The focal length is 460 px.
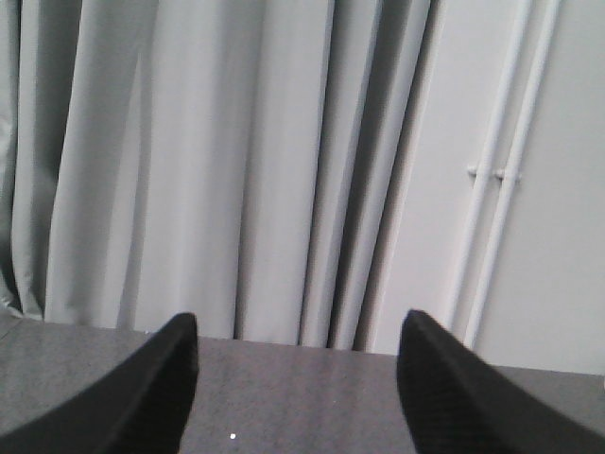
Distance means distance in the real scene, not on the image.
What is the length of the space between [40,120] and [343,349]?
1.946 ft

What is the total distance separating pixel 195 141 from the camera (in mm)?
712

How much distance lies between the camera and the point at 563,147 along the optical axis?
2.551 feet

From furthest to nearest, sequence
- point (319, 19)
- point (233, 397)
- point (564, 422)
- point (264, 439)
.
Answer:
1. point (319, 19)
2. point (233, 397)
3. point (264, 439)
4. point (564, 422)

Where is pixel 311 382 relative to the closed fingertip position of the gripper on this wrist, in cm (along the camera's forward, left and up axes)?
(56.8, -0.8, -21.2)

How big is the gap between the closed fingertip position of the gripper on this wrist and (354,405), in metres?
0.583

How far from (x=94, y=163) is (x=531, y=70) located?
0.696 m

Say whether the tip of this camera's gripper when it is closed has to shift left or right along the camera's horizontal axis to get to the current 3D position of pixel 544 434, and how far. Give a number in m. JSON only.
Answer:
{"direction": "right", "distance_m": 0.033}

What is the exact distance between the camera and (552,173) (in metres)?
0.785

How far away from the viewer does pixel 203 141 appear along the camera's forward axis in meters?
0.706

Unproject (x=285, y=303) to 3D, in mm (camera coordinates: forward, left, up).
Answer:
(780, 35, -145)

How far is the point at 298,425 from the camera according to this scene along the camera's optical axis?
1.916ft

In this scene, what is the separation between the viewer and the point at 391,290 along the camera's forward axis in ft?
2.617

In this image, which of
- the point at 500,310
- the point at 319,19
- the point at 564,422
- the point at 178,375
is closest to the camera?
the point at 564,422

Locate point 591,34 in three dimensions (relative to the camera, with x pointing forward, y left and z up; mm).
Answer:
(744, -455, 291)

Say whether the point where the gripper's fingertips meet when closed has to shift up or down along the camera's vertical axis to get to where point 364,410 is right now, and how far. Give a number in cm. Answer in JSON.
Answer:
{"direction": "down", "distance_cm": 23.4}

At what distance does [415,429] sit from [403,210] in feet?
2.233

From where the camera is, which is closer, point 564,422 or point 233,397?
point 564,422

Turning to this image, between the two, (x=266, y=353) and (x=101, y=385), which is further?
(x=266, y=353)

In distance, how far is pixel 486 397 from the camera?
0.077 meters

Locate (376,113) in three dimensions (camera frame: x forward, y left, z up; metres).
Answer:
(0.754, -0.115, 0.169)

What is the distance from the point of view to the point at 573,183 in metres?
0.792

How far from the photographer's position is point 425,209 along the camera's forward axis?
775 millimetres

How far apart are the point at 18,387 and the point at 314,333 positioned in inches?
16.94

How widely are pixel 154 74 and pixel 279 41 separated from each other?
20.1cm

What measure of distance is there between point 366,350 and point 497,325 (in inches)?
9.39

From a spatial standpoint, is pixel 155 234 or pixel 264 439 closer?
pixel 264 439
